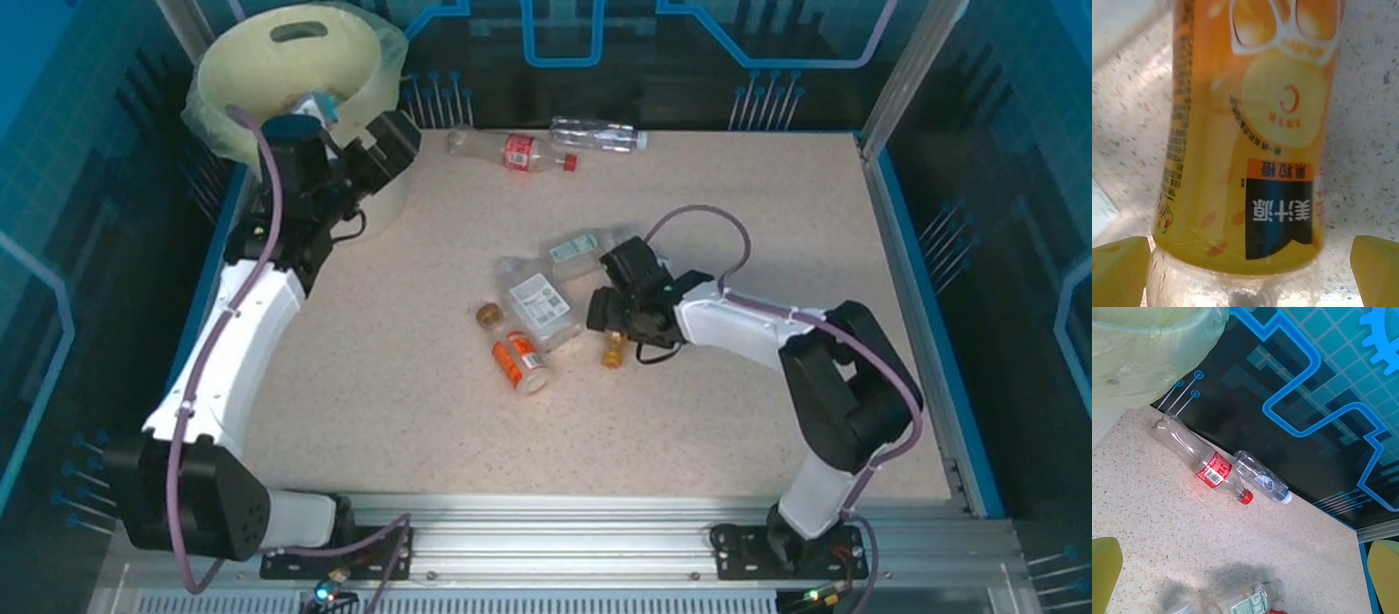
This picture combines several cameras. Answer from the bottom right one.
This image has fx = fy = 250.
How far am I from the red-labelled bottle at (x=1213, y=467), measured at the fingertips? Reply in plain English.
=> Estimated at 37.8 cm.
